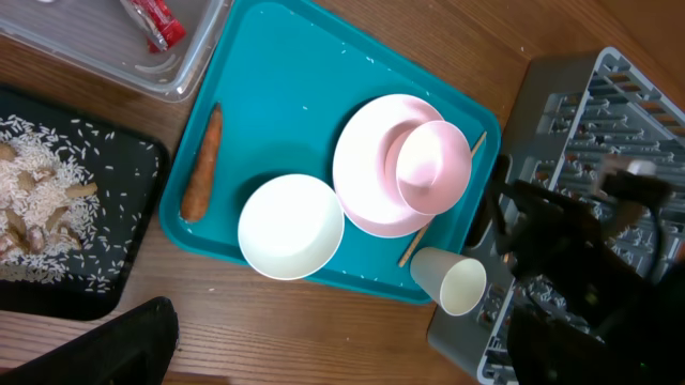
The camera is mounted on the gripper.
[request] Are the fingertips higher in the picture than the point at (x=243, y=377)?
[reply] Yes
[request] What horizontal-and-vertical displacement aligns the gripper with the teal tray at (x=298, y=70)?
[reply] Left 5.3 centimeters, up 2.5 centimeters
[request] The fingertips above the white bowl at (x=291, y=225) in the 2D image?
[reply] No
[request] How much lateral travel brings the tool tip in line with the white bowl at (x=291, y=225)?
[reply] Left 6.1 centimeters
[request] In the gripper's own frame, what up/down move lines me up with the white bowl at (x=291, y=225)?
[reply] Down 14.0 centimeters
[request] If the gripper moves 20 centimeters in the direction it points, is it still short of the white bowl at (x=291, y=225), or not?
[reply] Yes
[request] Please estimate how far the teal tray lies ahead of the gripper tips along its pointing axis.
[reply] 34.9 centimeters
